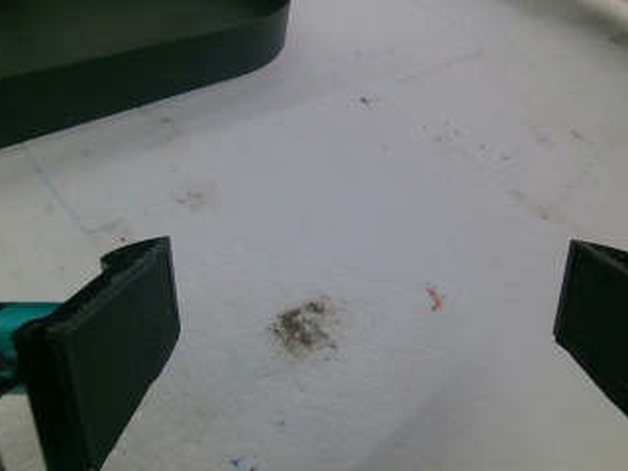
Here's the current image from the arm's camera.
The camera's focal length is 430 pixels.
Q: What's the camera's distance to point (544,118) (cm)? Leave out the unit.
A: 29.6
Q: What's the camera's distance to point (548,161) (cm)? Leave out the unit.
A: 25.8
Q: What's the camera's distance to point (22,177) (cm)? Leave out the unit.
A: 17.4
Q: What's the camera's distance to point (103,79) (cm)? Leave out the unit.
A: 19.5
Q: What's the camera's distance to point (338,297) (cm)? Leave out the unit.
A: 16.3
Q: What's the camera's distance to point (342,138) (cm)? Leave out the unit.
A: 23.4
